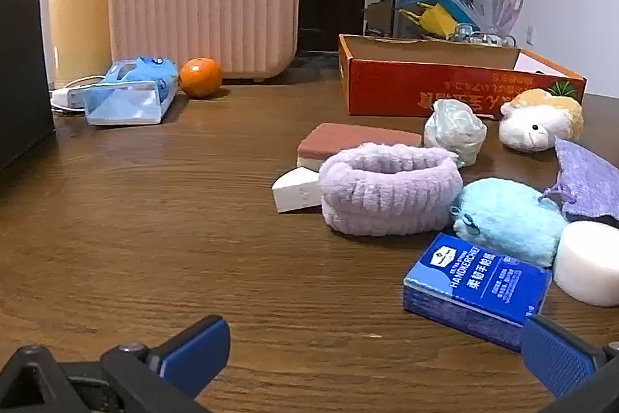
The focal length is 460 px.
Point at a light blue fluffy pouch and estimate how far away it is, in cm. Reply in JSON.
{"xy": [508, 215], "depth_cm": 29.6}
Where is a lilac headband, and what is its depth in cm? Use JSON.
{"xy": [389, 190], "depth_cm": 29.1}
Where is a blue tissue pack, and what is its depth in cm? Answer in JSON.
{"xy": [478, 282], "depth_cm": 24.3}
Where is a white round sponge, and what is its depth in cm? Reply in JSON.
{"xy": [597, 264], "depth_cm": 25.7}
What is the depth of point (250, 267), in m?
0.28
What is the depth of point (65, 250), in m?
0.28
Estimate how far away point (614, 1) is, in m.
1.24
